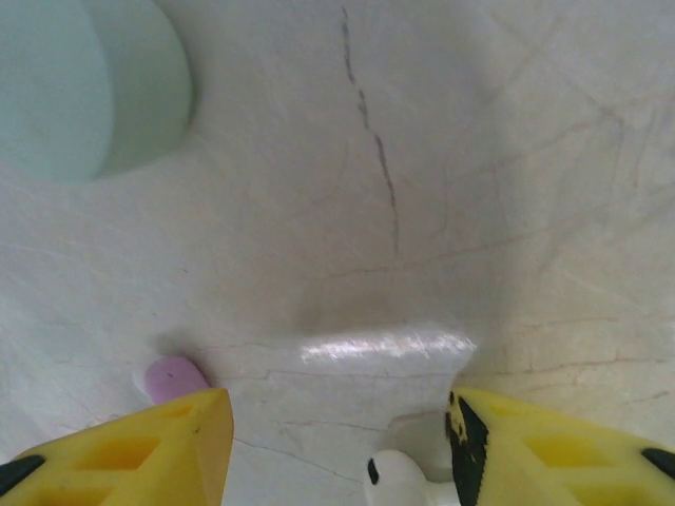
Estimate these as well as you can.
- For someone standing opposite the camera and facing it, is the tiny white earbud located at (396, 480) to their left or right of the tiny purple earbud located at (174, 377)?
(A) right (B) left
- B
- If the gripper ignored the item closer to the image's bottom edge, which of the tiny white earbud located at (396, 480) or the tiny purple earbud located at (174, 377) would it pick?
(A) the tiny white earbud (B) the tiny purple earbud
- B
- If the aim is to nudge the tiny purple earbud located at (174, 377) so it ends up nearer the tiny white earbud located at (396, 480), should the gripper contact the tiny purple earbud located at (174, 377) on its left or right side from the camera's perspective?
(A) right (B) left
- B
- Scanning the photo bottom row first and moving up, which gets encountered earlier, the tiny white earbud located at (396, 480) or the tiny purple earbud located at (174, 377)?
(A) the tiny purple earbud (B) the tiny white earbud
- B
